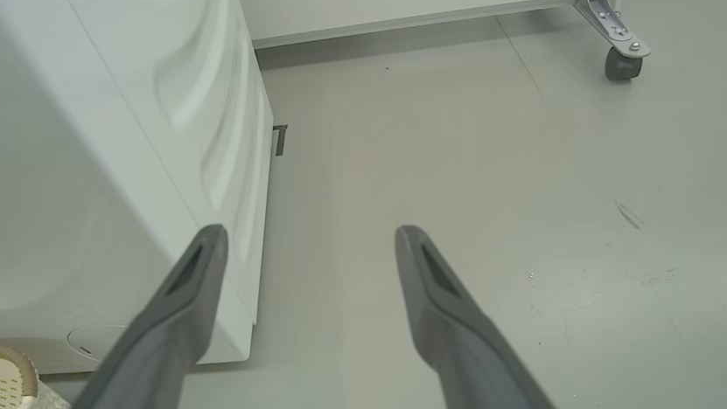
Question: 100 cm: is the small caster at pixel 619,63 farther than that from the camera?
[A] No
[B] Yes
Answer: [A] No

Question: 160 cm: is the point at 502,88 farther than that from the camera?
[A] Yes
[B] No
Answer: [B] No

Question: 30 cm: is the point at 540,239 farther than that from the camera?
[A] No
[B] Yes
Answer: [B] Yes

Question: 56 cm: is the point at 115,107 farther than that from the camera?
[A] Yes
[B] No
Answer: [B] No

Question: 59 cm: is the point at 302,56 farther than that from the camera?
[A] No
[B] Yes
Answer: [B] Yes

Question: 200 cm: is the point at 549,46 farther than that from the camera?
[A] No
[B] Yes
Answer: [A] No

